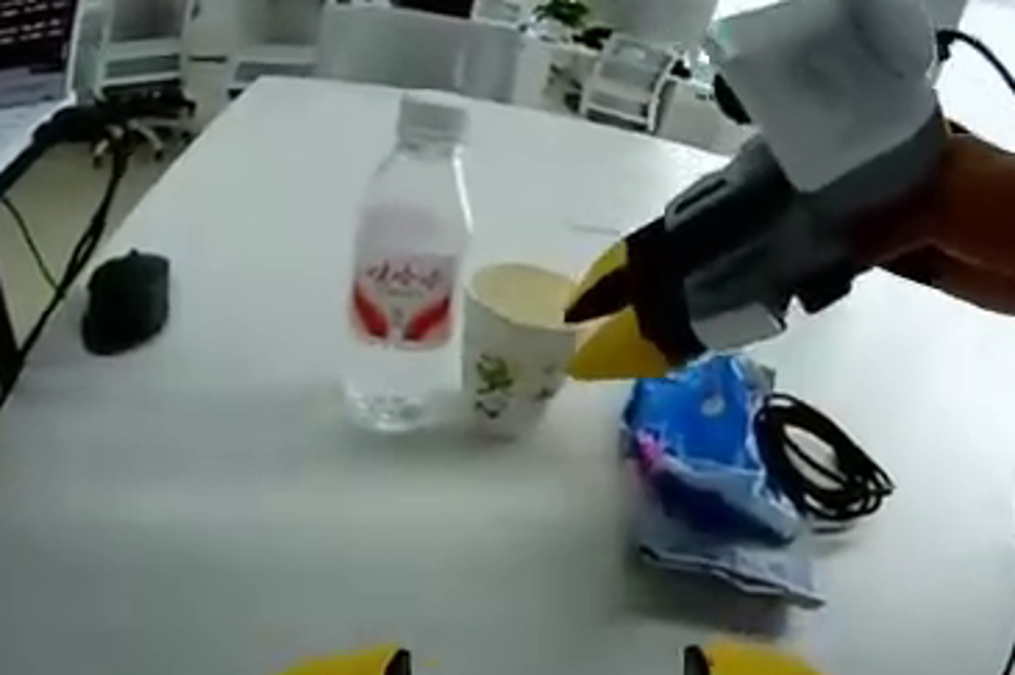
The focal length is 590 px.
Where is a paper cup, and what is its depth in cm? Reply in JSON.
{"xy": [513, 351], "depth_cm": 28.8}
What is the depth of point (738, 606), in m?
0.277
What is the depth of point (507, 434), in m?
0.328
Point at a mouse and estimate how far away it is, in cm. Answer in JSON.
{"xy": [129, 301], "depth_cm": 29.1}
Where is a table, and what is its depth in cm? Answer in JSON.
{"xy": [198, 540], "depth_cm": 22.2}
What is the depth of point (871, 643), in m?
0.274
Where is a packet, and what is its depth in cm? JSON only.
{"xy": [713, 465], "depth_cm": 29.1}
